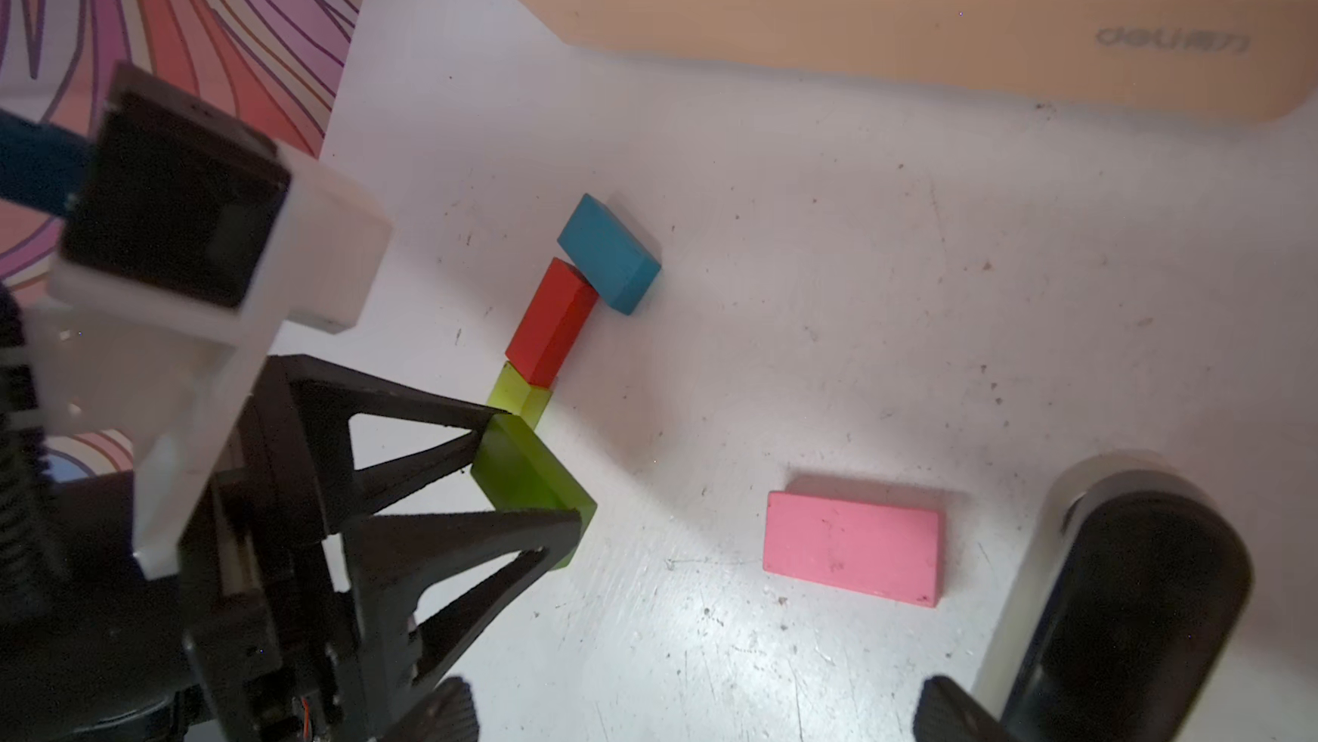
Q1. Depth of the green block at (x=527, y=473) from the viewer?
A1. The green block at (x=527, y=473) sits about 202 millimeters away.

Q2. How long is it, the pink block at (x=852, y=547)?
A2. I make the pink block at (x=852, y=547) about 61 millimeters.

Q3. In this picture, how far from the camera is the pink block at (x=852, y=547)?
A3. 177 millimeters or so.

